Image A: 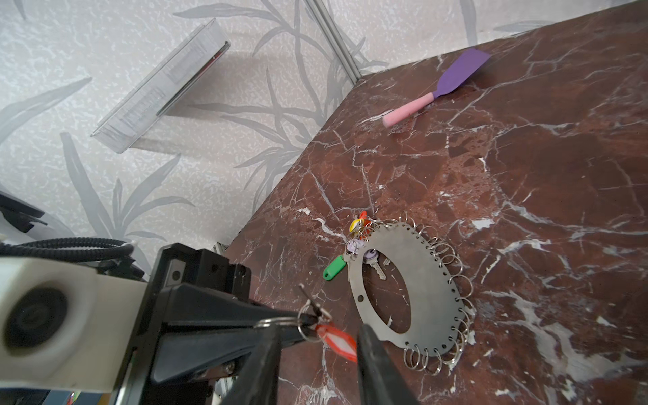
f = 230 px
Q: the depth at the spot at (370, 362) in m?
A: 0.071
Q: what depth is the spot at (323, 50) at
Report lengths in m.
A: 0.765
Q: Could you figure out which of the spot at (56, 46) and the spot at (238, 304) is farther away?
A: spot at (56, 46)
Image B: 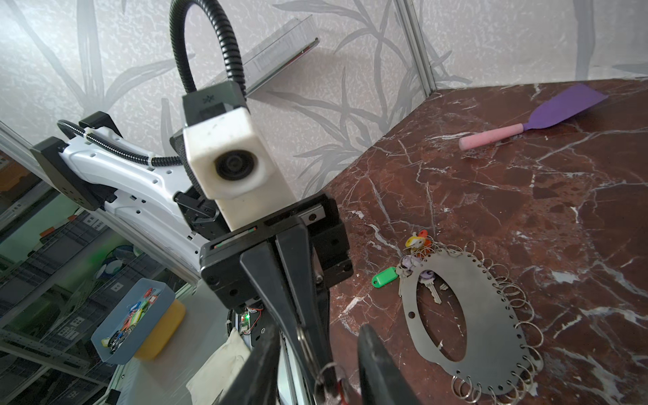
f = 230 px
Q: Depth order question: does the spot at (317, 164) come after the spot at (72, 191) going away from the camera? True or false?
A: true
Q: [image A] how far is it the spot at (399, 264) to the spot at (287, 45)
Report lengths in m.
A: 0.702
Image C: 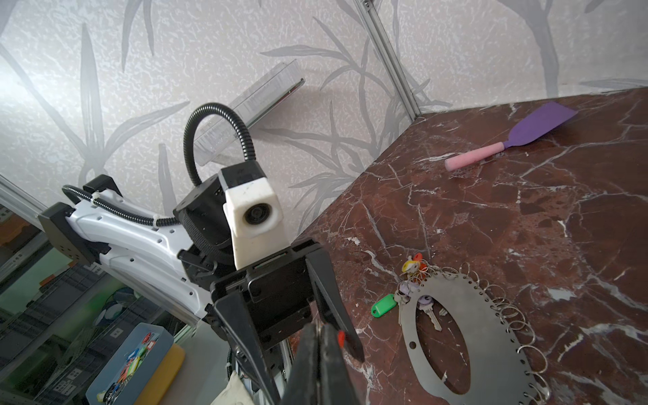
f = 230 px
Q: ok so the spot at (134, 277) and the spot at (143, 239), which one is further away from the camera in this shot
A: spot at (134, 277)
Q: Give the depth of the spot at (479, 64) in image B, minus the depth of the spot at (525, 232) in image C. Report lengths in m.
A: 0.296
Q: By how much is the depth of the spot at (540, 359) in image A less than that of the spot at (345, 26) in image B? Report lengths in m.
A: 0.483
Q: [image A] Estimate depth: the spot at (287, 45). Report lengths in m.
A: 0.710
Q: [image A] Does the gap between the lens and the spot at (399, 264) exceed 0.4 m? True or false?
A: false
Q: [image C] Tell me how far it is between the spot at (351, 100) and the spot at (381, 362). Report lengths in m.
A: 0.705
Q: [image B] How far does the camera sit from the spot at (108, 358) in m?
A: 0.543
